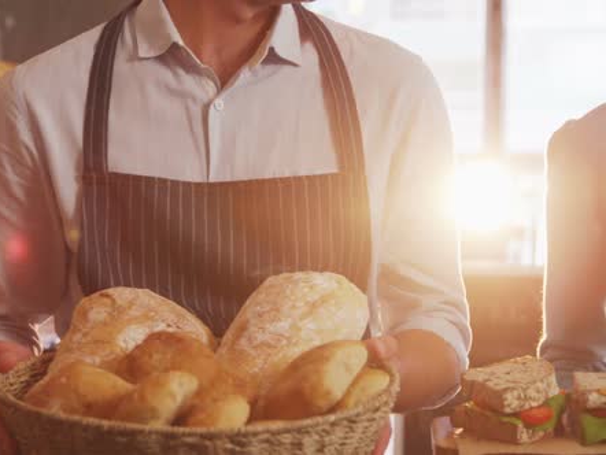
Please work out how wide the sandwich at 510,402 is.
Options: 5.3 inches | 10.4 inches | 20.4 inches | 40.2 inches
5.3 inches

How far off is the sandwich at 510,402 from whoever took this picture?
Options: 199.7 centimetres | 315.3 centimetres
199.7 centimetres

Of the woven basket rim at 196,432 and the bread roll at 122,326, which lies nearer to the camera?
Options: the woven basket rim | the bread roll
the woven basket rim

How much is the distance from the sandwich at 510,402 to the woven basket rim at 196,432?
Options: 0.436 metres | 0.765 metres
0.765 metres

